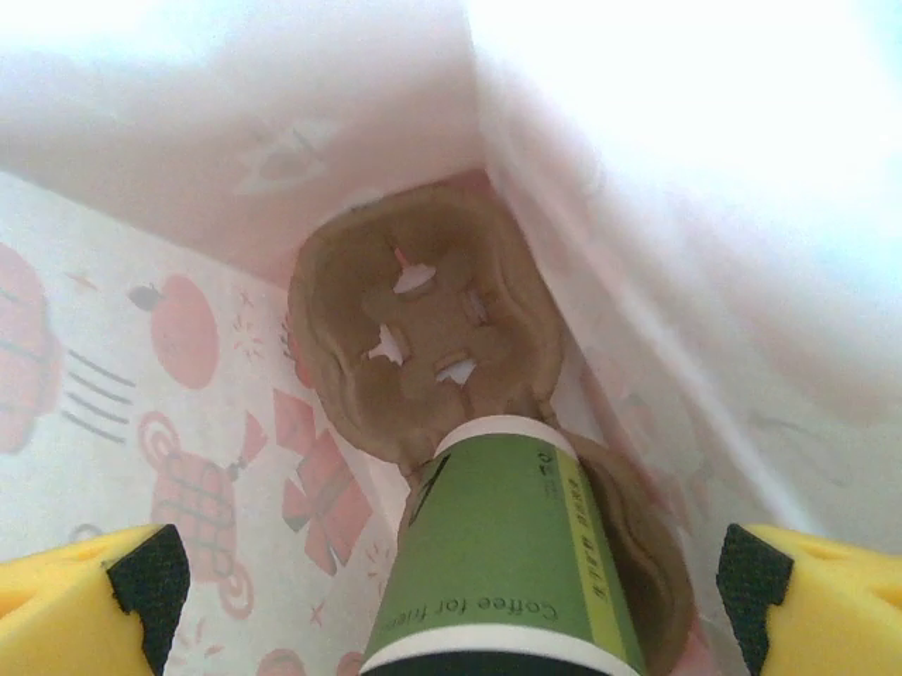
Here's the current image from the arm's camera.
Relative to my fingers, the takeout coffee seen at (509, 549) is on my right.
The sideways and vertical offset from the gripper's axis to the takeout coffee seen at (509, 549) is 0.015 m to the right and 0.039 m down.
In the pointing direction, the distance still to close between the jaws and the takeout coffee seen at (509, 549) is 0.038 m.
